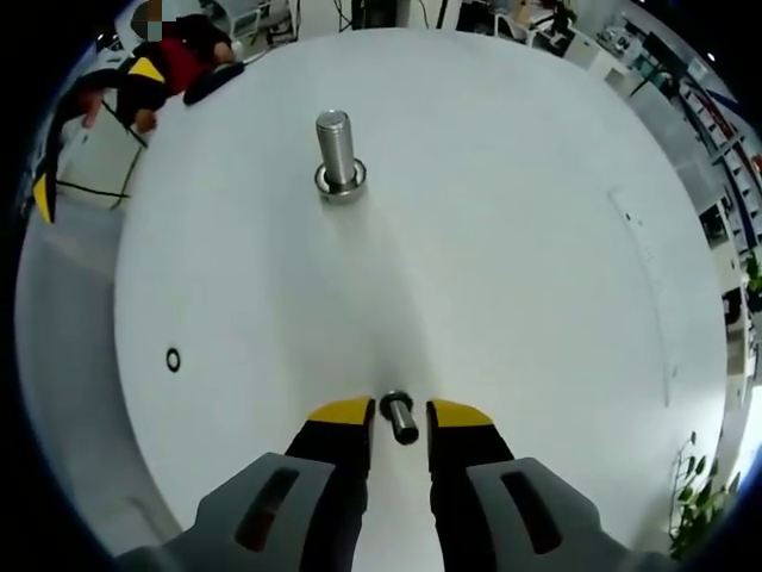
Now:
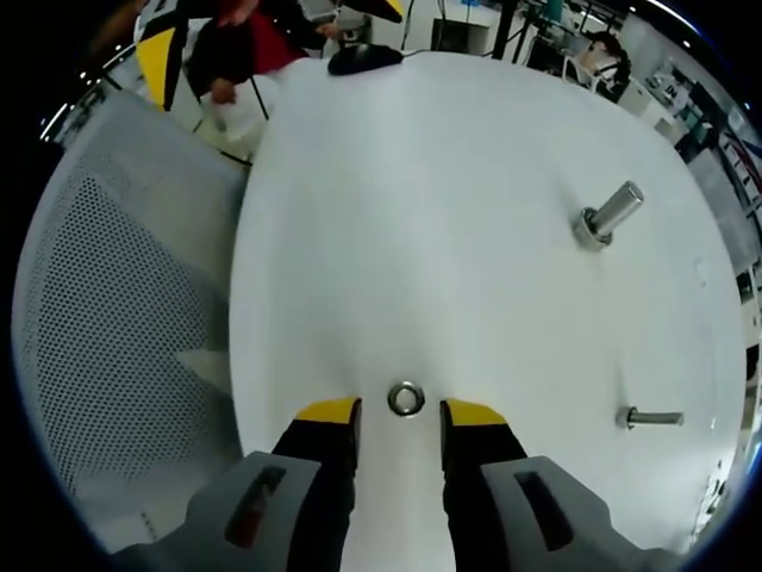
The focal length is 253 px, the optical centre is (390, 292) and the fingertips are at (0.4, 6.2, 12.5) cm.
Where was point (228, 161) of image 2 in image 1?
[102, 209]
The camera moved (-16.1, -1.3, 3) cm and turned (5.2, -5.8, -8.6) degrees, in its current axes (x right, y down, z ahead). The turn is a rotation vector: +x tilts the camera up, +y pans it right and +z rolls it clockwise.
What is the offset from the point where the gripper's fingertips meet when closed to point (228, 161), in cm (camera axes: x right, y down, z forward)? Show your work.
Same point in image 1: (102, 209)
Lens distortion: too large to triangulate
Depth by eye: about 16.9 cm
Right of the camera: about -14.5 cm
Down from the camera: about -11.7 cm
Offset = (right, down, depth) - fingertips = (-14.5, -11.7, 16.9) - (0.4, 6.2, 12.5) = (-14.9, -17.9, 4.4) cm
Between the fingers? no
